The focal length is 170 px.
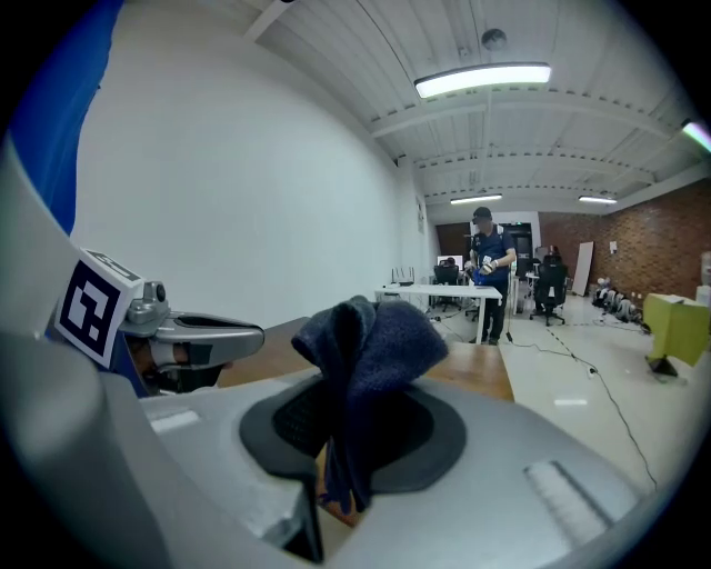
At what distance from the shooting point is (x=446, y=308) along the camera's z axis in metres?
3.330

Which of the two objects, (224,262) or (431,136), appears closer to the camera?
(224,262)

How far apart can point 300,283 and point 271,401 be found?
985 mm

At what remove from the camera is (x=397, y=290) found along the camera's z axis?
5.547 ft

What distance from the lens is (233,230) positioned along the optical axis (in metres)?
0.653

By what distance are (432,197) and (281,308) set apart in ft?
14.995

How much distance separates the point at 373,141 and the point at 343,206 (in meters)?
1.289

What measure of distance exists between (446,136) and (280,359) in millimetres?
3054

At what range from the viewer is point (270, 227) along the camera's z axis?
81.3 centimetres

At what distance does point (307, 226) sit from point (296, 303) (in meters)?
0.497

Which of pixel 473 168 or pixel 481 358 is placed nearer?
pixel 481 358

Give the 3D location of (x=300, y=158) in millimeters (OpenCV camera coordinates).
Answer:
(-382, -822, 925)

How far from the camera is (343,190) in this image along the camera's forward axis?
4.298 ft

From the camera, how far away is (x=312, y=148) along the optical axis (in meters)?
1.001

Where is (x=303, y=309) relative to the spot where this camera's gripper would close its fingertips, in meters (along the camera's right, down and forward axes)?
(-0.336, 0.116, 0.910)

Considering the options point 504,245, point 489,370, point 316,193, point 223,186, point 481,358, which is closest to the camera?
point 489,370

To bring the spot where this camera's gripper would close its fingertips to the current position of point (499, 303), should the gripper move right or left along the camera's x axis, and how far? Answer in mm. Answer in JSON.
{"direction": "right", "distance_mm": 1142}

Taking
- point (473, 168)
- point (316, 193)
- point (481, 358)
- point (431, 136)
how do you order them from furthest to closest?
1. point (473, 168)
2. point (431, 136)
3. point (316, 193)
4. point (481, 358)

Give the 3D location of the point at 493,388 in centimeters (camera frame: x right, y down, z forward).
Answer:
(32.5, 25.4, 29.5)

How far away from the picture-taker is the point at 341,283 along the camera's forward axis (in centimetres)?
132.2

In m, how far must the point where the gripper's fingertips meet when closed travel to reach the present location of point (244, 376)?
0.489

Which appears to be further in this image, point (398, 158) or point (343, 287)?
point (398, 158)

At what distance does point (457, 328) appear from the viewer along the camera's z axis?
7.628 feet

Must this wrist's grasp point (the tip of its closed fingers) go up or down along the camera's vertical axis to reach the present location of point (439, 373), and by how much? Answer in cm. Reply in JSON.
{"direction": "down", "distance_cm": 19.7}

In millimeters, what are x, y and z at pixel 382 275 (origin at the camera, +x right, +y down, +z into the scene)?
(284, -88, 1927)

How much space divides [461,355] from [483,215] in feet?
5.098

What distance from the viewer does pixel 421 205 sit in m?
2.730
